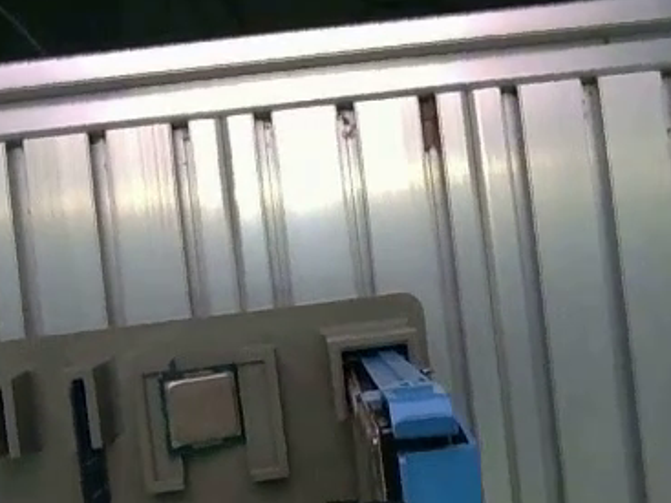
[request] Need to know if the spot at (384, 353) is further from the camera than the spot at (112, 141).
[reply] No.
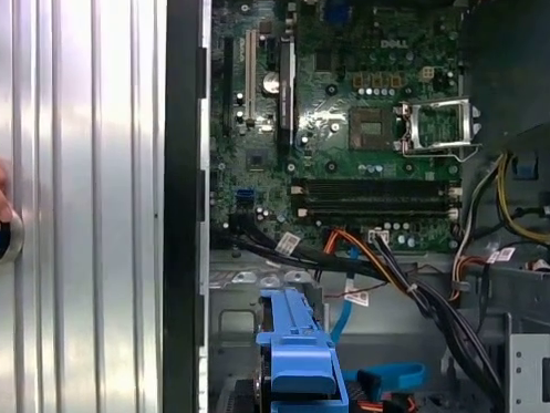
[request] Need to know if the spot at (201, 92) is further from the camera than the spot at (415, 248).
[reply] No.
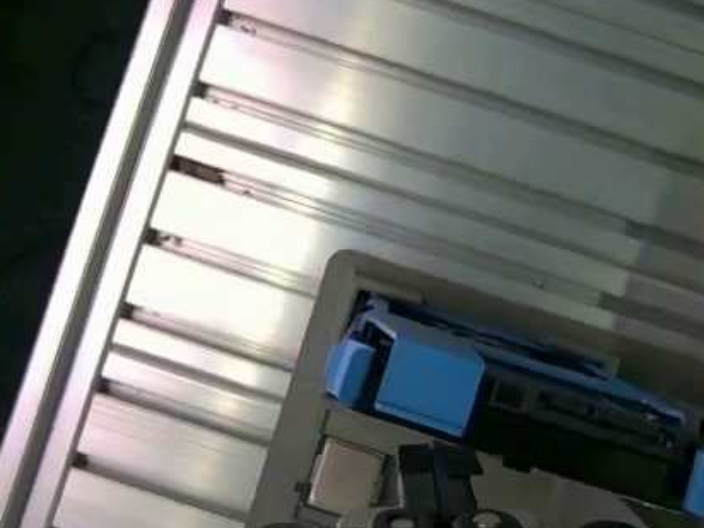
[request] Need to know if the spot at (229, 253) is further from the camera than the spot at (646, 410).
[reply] Yes.
